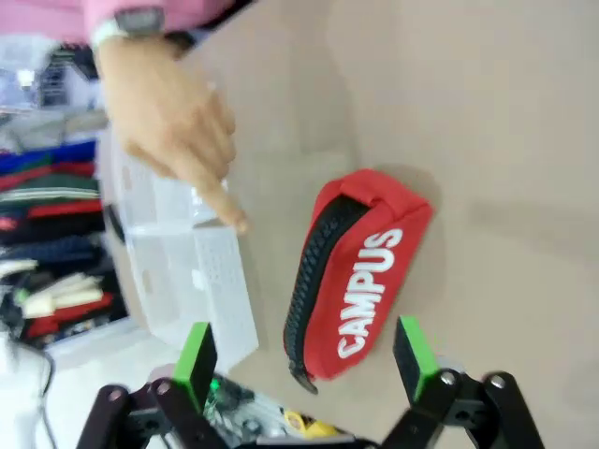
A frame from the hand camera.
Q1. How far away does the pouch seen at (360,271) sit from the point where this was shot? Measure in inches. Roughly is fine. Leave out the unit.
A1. 12

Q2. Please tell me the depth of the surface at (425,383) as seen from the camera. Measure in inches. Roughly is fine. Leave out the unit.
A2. 4

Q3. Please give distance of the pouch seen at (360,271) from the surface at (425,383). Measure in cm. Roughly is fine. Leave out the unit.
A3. 20

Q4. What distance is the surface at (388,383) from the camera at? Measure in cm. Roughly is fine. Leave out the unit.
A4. 36

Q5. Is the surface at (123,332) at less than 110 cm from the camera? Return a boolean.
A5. false

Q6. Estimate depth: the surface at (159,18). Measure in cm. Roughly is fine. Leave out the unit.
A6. 24

